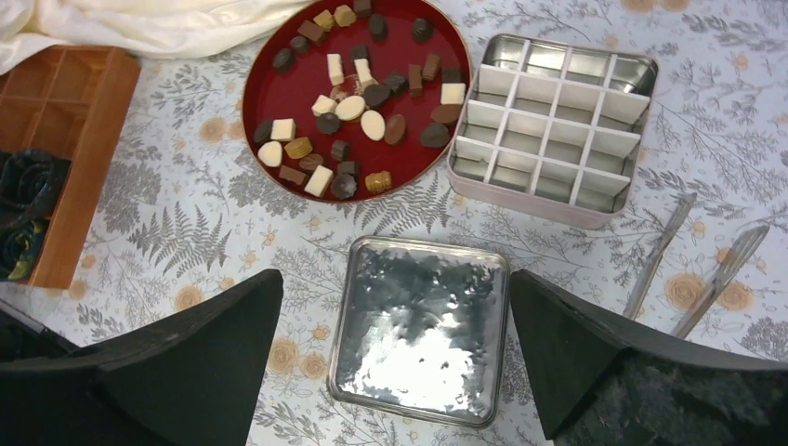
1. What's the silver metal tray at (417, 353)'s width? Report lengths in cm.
18.2
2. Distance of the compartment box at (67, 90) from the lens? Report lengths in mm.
592
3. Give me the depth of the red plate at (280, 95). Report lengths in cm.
54.6
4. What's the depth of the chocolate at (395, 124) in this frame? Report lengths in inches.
19.1
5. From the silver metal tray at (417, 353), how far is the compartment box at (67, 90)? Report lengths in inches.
25.0
